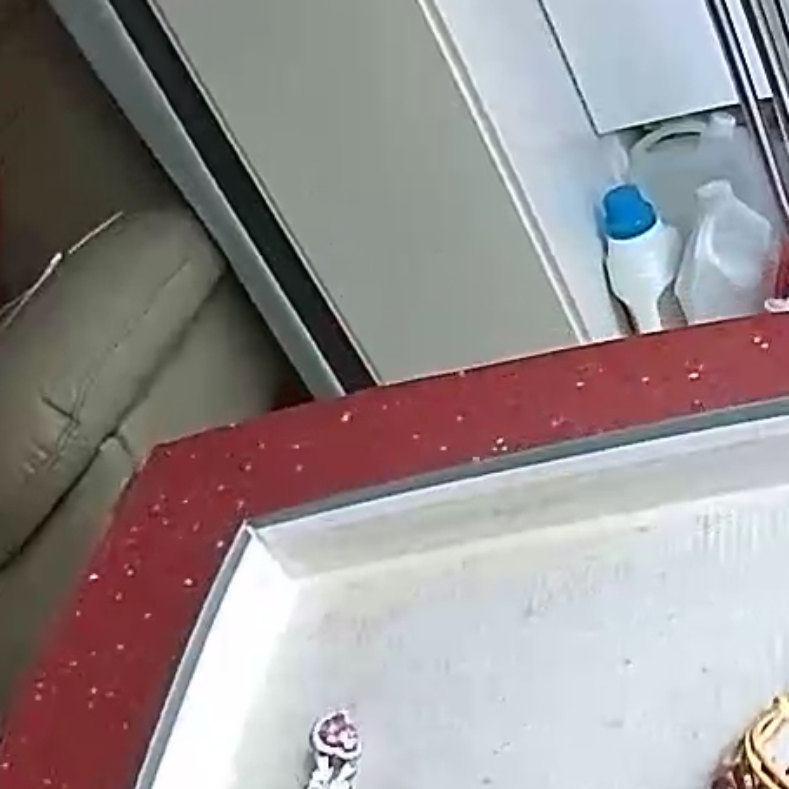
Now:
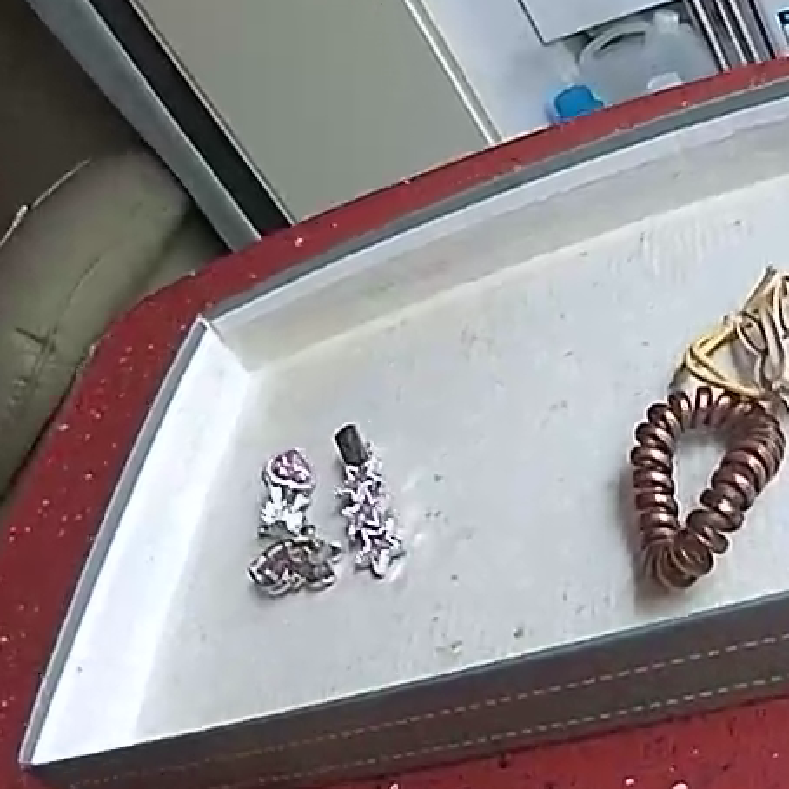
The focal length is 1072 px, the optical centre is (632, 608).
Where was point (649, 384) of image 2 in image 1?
[708, 725]
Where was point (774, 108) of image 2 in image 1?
out of view
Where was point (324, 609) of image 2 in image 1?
out of view
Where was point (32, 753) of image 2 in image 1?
out of view
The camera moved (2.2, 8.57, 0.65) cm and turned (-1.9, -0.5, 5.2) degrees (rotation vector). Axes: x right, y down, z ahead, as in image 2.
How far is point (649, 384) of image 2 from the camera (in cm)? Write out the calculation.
In image 1: (708, 725)
Lens distortion: small
Corrected for the turn = (708, 725) rotated by (1.9, 0.5, -5.2) degrees = (726, 681)
Parallax in y = 681 - 384 = 297 px
Pixels from centre = 681 - 608 = 73 px
Depth = (focal length * move down - pixels from centre * move ahead) / parallax = (1072 * 8.57 - 73 * 0.65) / 297 = (9187.04 - 47.45) / 297 = 9139.59 / 297 = 30.8 cm
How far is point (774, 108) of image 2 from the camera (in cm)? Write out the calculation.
In image 1: out of view, so can't triangulate
Depth by eye: about 33.2 cm
